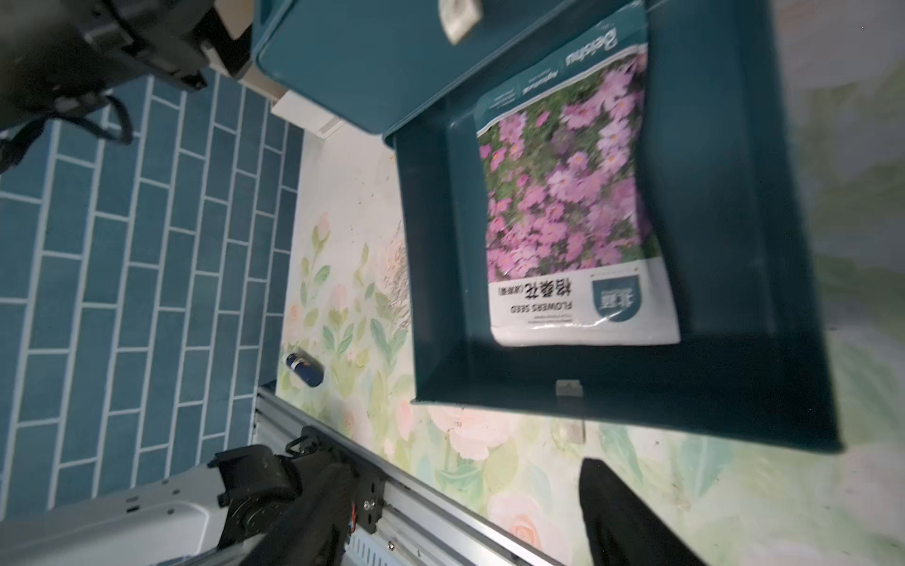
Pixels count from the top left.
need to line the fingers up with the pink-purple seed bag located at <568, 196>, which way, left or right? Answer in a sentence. I'd say right.
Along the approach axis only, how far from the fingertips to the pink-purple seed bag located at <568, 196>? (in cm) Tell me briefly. Something like 13.0 cm.
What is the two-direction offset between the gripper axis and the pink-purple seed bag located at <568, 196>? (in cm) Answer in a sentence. Move the gripper 6.6 cm right and 5.1 cm up.
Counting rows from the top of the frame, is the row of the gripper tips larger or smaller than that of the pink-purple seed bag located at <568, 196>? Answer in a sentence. The row number is larger for the gripper tips.
